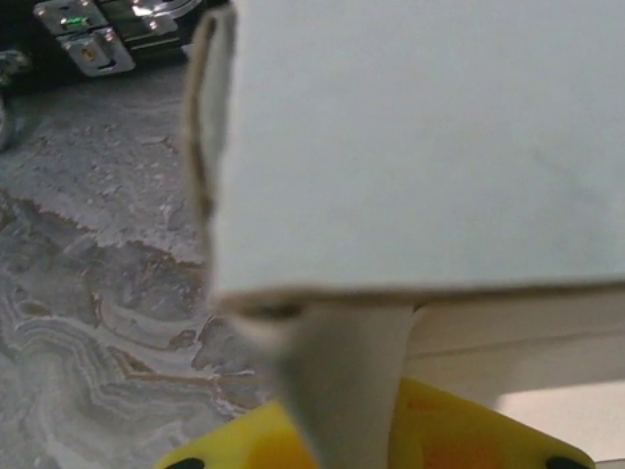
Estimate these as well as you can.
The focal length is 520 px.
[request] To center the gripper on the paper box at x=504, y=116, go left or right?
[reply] right
